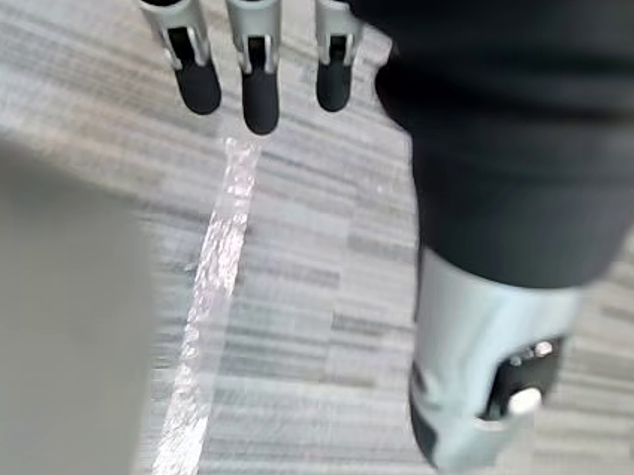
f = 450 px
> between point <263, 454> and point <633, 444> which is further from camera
point <633, 444>
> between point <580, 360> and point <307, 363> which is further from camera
point <580, 360>
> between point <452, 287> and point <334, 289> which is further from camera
point <334, 289>
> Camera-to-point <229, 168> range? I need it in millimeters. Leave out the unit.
605
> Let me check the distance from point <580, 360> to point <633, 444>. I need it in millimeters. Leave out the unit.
248
